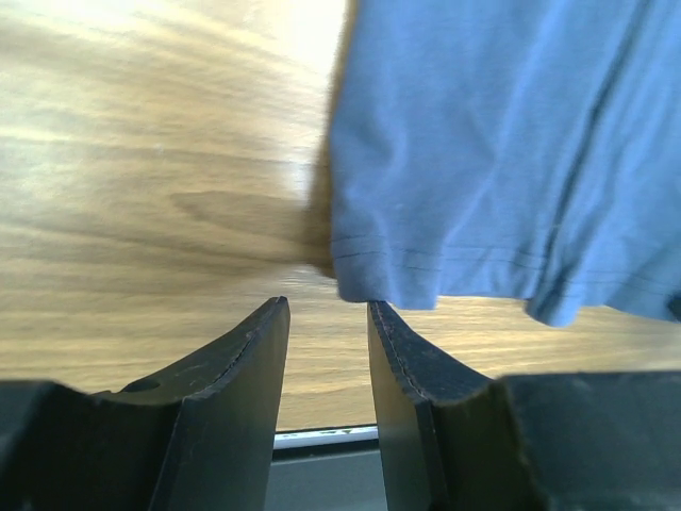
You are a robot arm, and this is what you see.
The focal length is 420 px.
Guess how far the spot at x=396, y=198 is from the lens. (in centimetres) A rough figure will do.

The depth is 16 cm.

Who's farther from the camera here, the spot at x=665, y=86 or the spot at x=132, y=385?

I'd go with the spot at x=665, y=86.

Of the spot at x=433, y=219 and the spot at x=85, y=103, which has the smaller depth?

The spot at x=85, y=103 is nearer.

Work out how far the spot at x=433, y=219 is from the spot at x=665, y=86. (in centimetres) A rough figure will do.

I'd say 13 cm.

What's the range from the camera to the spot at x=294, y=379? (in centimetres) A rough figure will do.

About 20 cm from the camera.

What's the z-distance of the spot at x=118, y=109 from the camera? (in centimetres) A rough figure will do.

Depth: 12 cm.

